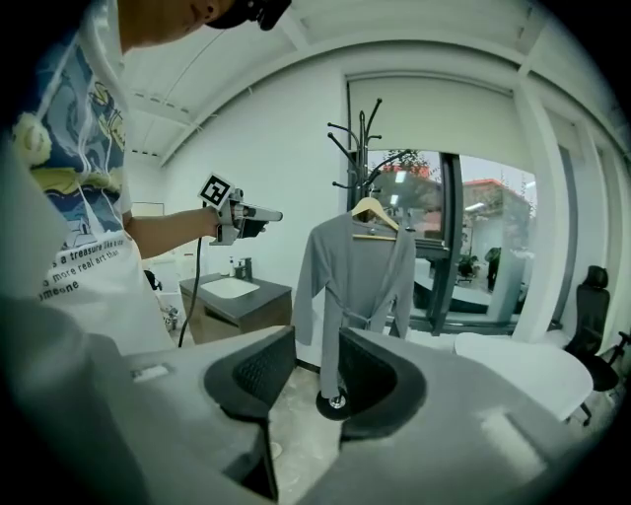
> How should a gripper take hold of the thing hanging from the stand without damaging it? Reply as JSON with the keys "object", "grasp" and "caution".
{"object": "grey garment on a wooden hanger", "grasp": "hold the hanger near its neck and lift it up off the hook", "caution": "avoid pulling on the fabric or catching the sleeves and tie"}
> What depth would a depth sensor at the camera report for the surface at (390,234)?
It's about 22.4 in away.
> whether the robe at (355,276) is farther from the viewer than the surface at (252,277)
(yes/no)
no
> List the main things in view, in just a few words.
Coat stand, garment, hanger, sink, windows, office chair, white table, person, gripper
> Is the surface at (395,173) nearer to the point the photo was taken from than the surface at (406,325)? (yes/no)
no
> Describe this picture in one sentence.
A fisheye view past dark gripper jaws shows a grey garment hanging on a black coat stand in a bright room, with a person on the left holding a device that has a black-and-white square marker.
